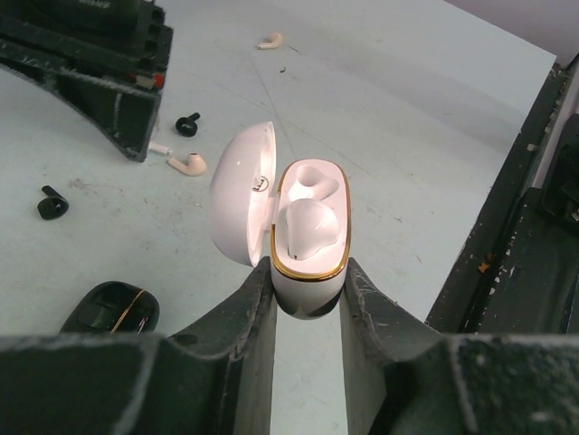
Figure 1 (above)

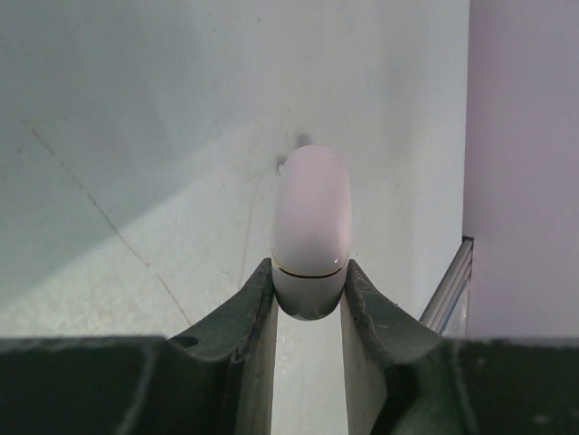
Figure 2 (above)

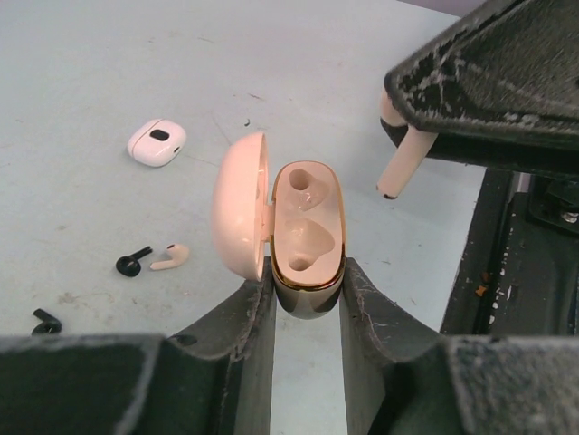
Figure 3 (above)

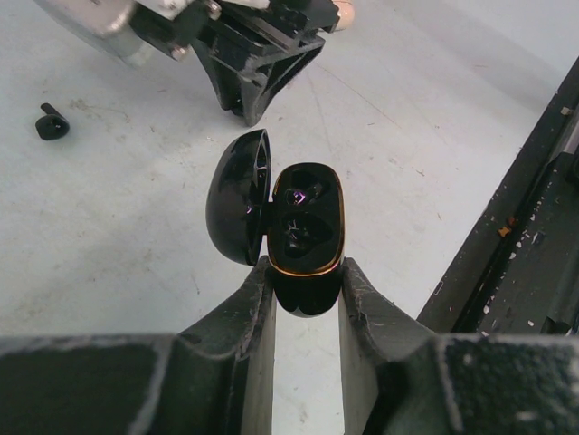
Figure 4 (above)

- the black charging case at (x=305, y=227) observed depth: 4.7 in
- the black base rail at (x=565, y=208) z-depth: 12.1 in
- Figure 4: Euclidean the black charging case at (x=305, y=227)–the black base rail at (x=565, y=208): 11.7 in
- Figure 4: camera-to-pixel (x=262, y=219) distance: 4.7 in
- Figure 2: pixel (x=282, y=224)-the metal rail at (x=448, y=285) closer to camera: Pixel (x=282, y=224)
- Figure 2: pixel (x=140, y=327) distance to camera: 6.4 in
